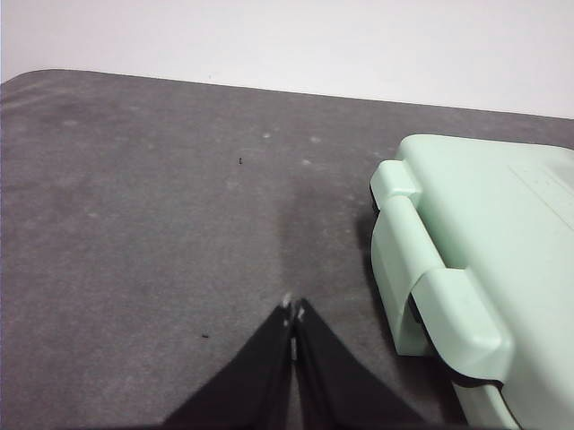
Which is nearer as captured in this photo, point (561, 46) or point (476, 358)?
point (476, 358)

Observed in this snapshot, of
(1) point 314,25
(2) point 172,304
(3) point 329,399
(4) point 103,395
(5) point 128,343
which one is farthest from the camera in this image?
(1) point 314,25

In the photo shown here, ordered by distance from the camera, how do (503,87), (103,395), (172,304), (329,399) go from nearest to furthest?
(329,399) < (103,395) < (172,304) < (503,87)

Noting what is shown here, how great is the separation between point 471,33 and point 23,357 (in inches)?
27.70

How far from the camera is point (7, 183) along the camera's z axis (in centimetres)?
36.6

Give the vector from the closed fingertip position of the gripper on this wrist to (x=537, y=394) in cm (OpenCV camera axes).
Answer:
(9.3, 4.0, 3.5)

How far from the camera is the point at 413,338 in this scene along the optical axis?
244 millimetres

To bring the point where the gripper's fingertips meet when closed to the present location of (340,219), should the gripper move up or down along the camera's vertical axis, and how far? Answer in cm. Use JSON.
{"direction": "up", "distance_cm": 2.5}

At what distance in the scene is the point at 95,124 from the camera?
0.49 m

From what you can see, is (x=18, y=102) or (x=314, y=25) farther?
(x=314, y=25)

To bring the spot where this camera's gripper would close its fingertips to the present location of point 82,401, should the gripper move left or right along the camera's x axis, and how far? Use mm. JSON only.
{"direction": "left", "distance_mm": 109}

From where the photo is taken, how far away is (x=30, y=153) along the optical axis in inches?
16.34

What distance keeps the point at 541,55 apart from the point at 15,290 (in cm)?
77.9

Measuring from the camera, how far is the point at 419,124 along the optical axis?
24.38 inches

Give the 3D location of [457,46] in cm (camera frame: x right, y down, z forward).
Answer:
(26.3, -27.2, 65.7)

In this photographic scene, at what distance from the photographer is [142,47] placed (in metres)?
0.64

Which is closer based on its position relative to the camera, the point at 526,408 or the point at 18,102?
the point at 526,408

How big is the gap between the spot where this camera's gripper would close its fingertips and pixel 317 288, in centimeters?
17.8

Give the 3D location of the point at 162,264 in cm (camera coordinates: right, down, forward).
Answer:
(-9.6, 3.6, 30.0)

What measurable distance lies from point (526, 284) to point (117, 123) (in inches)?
18.62

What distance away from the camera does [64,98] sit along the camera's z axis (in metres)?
0.55

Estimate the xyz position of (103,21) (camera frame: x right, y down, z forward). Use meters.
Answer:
(-0.284, -0.289, 0.610)

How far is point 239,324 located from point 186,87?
49.5 cm

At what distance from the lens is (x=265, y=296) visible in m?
0.28

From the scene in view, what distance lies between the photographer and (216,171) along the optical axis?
1.405 ft

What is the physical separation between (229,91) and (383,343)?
0.51 metres

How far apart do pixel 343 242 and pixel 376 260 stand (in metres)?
0.06
